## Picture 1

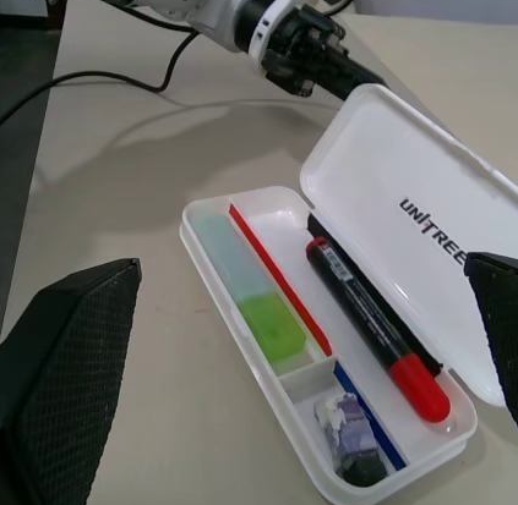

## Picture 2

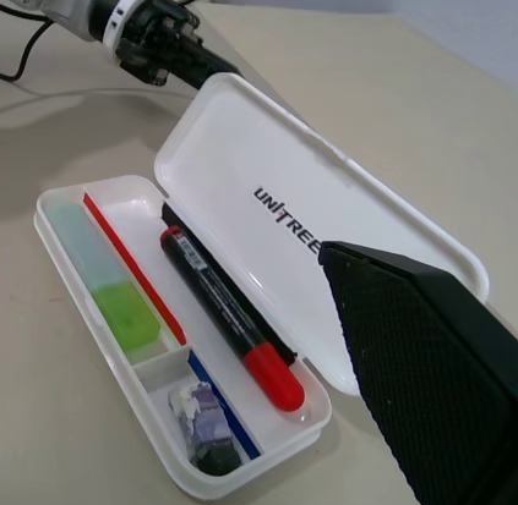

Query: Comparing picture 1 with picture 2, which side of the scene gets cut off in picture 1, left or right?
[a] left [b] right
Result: b
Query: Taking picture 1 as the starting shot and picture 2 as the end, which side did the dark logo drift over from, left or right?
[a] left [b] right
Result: b
